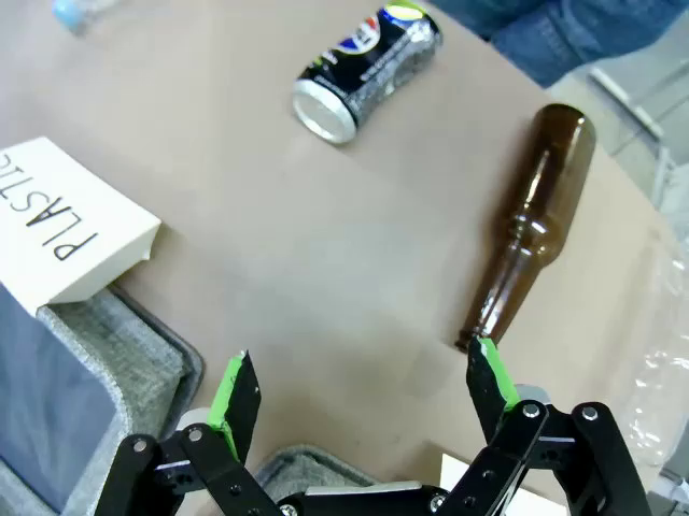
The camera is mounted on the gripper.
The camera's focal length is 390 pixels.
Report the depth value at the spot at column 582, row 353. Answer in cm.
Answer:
27.0 centimeters
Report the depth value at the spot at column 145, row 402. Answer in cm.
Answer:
15.5 centimeters
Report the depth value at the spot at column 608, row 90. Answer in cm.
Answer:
137.2 centimeters
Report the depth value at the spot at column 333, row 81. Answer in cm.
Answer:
21.9 centimeters
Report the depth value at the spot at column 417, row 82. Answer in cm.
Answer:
27.5 centimeters
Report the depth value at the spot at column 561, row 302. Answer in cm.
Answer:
27.1 centimeters
